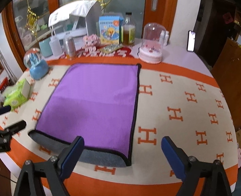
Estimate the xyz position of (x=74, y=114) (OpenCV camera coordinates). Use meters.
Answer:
(-0.127, 0.044, 0.263)

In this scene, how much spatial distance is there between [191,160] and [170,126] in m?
0.20

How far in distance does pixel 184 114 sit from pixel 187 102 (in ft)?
0.18

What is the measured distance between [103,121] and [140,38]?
61.7 cm

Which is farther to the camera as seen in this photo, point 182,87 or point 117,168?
point 182,87

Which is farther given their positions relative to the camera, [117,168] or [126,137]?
[126,137]

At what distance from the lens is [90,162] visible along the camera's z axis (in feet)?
0.60

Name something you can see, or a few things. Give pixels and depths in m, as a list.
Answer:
- phone [190, 40]: 0.512 m
- towel [95, 106]: 0.278 m

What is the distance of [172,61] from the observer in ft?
1.45

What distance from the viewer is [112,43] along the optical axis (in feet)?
1.74

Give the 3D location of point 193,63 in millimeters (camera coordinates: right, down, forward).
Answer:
(420, -214, 465)

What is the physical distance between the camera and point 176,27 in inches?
19.70

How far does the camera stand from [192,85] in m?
0.34

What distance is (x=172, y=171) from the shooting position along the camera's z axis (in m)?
0.17

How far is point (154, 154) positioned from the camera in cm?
20.3

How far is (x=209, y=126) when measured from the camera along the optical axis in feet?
0.78

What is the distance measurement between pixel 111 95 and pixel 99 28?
56.4 cm

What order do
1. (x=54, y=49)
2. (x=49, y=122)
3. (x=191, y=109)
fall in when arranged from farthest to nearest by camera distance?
(x=54, y=49) → (x=191, y=109) → (x=49, y=122)
